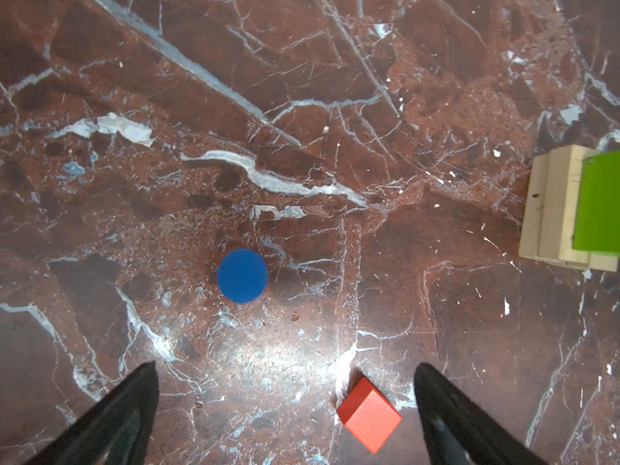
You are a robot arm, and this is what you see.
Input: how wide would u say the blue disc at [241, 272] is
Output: Something like 30 millimeters.
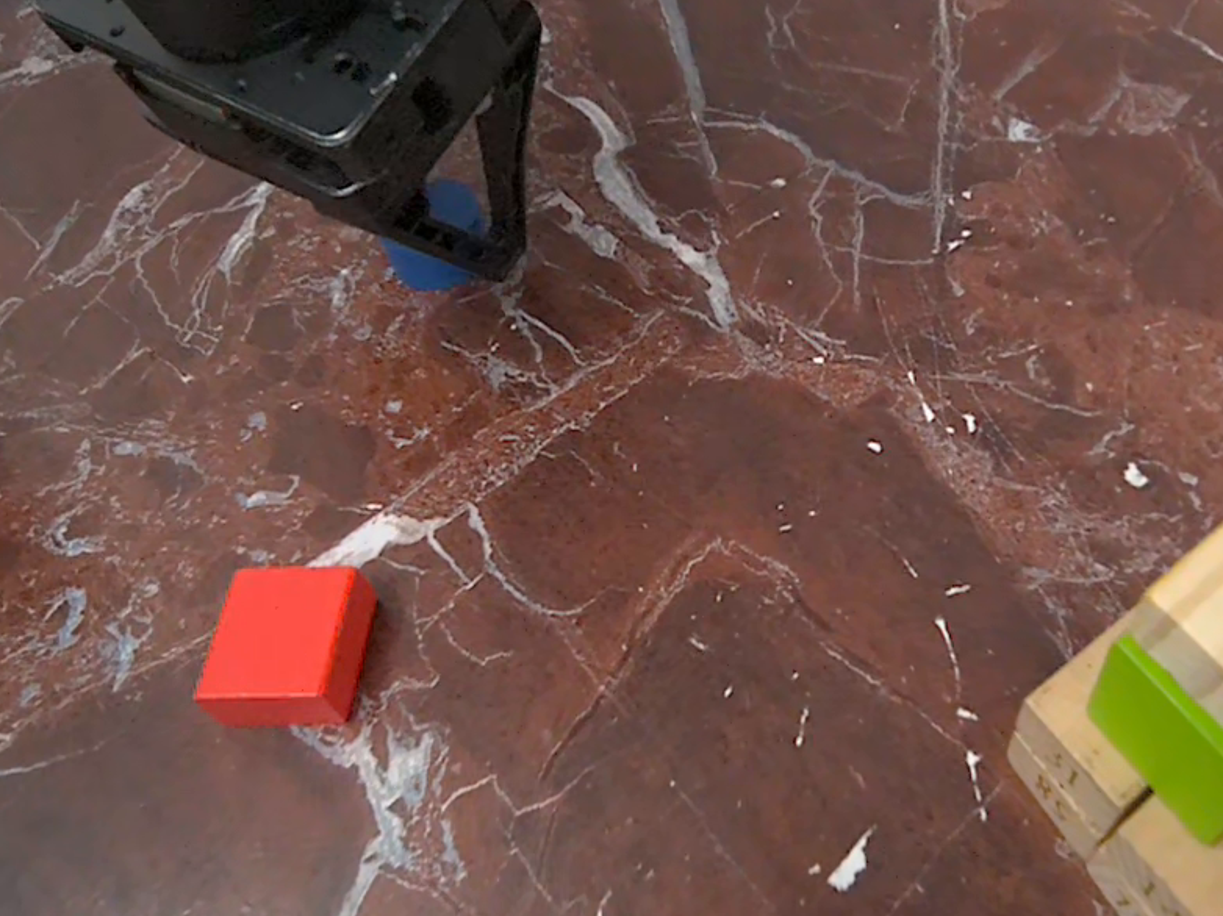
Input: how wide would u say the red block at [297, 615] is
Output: Something like 34 millimeters.
